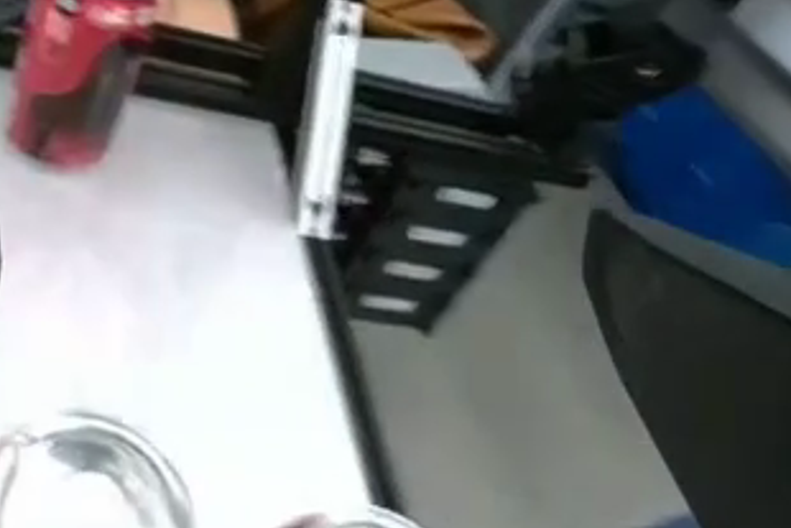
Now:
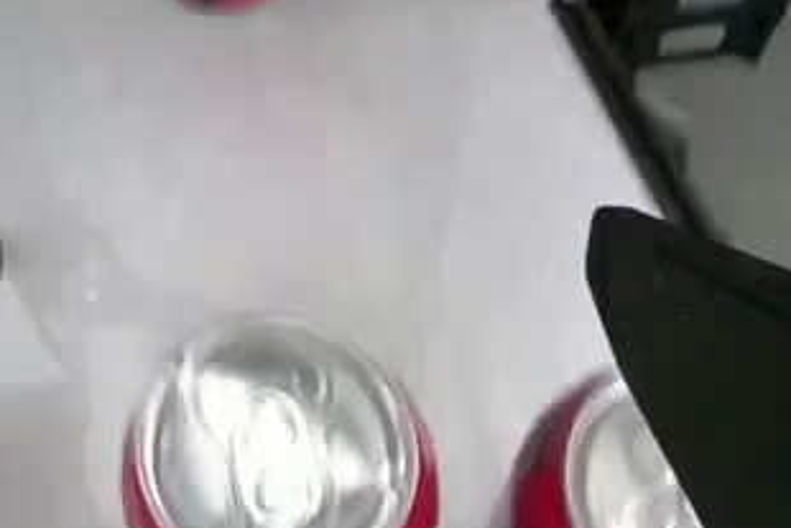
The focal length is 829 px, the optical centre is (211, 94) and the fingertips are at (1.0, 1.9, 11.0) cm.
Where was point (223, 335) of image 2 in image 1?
[59, 425]
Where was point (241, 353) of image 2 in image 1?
[66, 444]
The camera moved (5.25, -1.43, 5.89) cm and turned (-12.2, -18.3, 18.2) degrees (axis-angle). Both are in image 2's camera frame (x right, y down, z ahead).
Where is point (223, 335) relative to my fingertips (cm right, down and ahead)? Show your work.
Same point in image 1: (59, 425)
Lens distortion: small
Corrected for the turn = (59, 425) rotated by (12.2, 18.3, -18.2) degrees = (403, 225)
Parallax in x = 403 - 223 = 180 px
Pixels from centre = 403 - 211 = 192 px
Depth = (focal length * move right - pixels from centre * move ahead) / parallax = (829 * 5.25 - 192 * 5.89) / 180 = (4352.25 - 1130.88) / 180 = 3221.37 / 180 = 17.9 cm
Right of the camera = (x - centre x) * depth / focal length = (223 - 211) * 17.9 / 829 = 0.3 cm
Down from the camera = (y - centre y) * depth / focal length = (335 - 94) * 17.9 / 829 = 5.2 cm
From the fingertips = (right, down, depth) - fingertips = (0.3, 5.2, 17.9) - (1.0, 1.9, 11.0) = (-0.7, 3.3, 6.9) cm
Is that point where the fingertips would close? no
